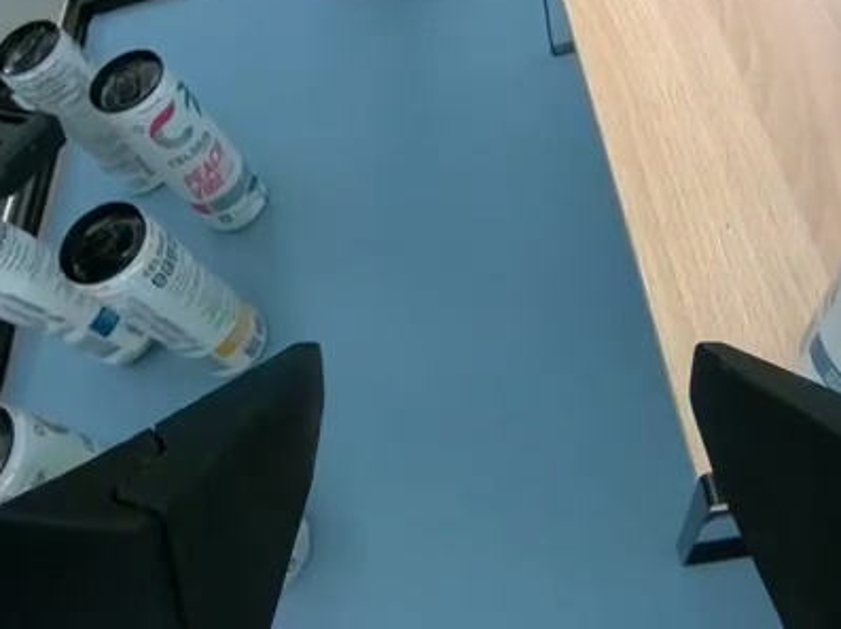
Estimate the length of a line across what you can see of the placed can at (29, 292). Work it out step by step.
Actual span ≈ 5.1 cm
Edges: (16, 323), (49, 250)
Apparent span = √((49 − 16)² + (323 − 250)²) = 80 px
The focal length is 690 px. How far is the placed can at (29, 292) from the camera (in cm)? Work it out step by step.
Distance = focal length × actual span / apparent span = 690 × 5.1 / 80 = 44.0 cm
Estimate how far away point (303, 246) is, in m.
0.585
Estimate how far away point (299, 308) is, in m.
0.558
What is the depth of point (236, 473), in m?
0.073
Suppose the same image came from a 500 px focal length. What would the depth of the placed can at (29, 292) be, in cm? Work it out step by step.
Distance = focal length × actual span / apparent span = 500 × 5.1 / 80 = 31.9 cm
